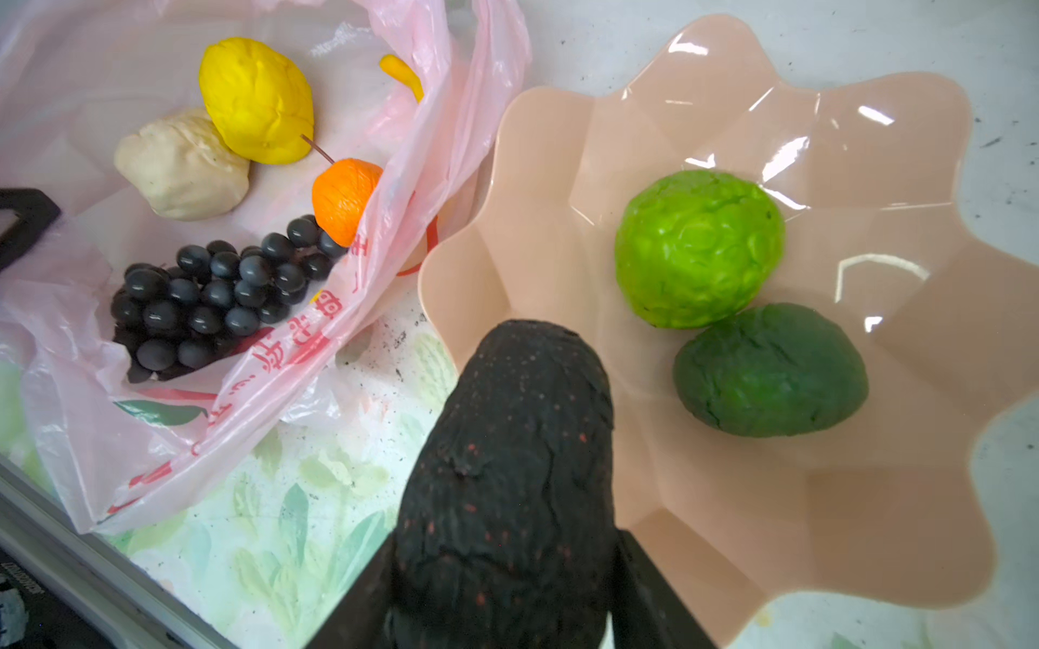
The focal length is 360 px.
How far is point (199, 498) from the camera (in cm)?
20.0
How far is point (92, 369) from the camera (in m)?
0.203
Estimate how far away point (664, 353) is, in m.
0.216
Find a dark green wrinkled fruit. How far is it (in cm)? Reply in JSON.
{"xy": [770, 375], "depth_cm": 14.6}
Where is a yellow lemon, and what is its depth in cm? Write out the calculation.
Position in the image: (254, 86)
Edges: (213, 123), (304, 77)
Size in the image = sqrt((304 - 213)^2 + (123 - 77)^2) = 102 px
Physical size: about 6.8 cm
Distance from the camera = focal length * physical size / size in the image = 360 * 6.8 / 102 = 24.0 cm
